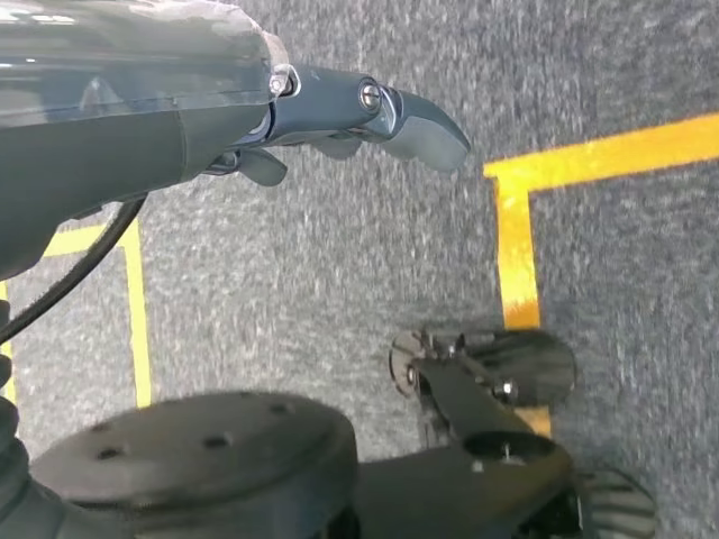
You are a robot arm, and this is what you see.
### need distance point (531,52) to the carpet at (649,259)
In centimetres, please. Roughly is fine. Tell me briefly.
Best guess: 13 centimeters.

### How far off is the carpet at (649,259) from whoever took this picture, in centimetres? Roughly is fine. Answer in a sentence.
Its depth is about 25 centimeters.

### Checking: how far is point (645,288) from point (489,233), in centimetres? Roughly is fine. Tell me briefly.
Somewhere around 8 centimeters.

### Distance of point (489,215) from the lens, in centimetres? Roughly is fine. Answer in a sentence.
I'd say 28 centimeters.

